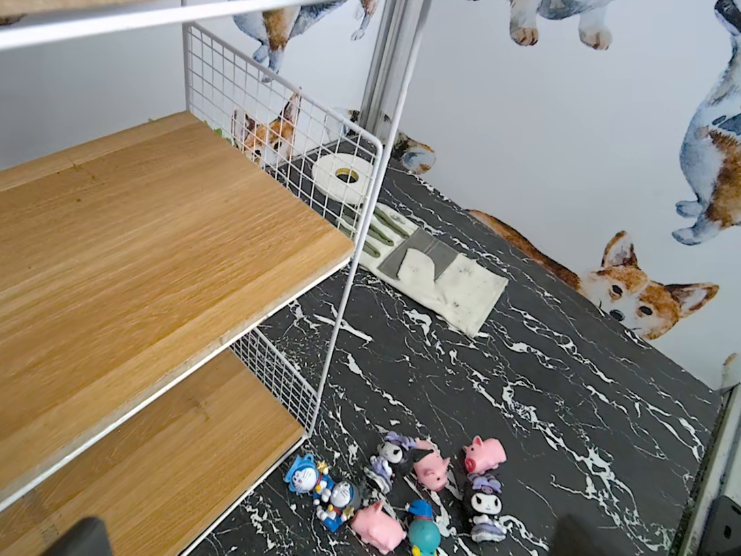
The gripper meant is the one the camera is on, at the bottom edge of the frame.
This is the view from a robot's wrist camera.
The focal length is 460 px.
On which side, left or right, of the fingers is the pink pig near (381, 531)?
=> right
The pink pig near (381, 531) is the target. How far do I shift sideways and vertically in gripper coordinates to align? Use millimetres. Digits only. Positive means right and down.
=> [43, 284]
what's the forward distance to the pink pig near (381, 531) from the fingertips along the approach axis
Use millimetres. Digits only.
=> 209
